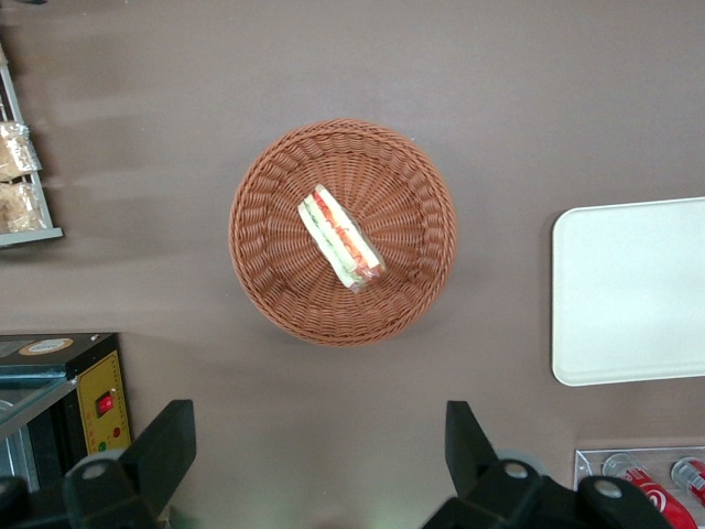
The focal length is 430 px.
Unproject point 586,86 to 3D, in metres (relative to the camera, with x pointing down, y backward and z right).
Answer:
(-0.243, -0.562, 0.306)

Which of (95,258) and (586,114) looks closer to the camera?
(586,114)

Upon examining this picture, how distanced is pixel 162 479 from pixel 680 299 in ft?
2.36

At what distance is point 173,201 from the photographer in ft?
1.96

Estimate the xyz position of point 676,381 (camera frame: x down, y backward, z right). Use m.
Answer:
(0.168, -0.641, 0.485)

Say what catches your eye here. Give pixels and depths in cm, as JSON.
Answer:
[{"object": "sandwich", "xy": [342, 237], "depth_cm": 50.3}, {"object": "cream tray", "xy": [628, 292], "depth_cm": 61.3}, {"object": "reddish-brown wicker basket", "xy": [264, 287], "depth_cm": 58.3}]

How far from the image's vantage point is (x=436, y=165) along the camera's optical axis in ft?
1.92

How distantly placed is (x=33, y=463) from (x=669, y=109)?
926mm

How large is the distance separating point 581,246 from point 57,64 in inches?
29.67

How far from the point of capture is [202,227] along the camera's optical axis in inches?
23.82

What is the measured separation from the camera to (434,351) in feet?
2.09

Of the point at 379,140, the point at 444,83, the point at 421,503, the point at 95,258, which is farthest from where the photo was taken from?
the point at 421,503

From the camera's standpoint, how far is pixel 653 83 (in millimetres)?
560

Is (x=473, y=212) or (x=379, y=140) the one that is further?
(x=473, y=212)

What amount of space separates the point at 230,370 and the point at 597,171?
1.965ft

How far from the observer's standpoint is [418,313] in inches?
22.34

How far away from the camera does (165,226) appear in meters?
0.60

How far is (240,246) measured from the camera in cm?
55.8
